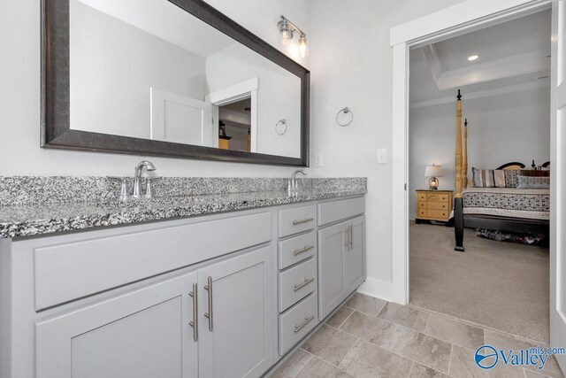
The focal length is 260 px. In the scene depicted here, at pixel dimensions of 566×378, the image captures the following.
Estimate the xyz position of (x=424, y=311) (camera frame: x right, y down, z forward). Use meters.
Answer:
(1.02, 0.88, 1.88)

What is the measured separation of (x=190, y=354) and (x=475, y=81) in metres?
5.58

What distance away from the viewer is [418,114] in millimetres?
5828

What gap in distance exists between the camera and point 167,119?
4.47 feet

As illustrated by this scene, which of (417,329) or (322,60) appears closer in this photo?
(417,329)

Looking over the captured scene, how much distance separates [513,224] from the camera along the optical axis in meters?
3.22

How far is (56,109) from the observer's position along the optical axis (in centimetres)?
99

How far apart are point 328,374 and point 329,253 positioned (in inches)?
24.4

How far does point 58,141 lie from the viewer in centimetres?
100

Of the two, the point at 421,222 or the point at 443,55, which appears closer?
the point at 443,55

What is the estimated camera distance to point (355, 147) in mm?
2209

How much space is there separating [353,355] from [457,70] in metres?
5.00

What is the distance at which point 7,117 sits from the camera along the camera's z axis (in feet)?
2.98

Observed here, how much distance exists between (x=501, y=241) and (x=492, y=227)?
742mm

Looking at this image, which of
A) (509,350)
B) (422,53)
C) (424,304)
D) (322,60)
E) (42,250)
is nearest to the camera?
(42,250)

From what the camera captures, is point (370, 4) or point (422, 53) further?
point (422, 53)

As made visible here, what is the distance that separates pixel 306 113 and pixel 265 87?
1.63 ft

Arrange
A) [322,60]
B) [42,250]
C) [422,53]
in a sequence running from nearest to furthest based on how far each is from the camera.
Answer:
[42,250], [322,60], [422,53]

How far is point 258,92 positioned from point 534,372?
7.44 ft

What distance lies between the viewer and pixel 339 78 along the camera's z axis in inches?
89.9

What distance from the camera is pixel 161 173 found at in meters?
1.35

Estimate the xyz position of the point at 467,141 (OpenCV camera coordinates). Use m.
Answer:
(3.72, -0.96, 5.25)

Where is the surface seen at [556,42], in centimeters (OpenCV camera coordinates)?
(140, -75, 133)
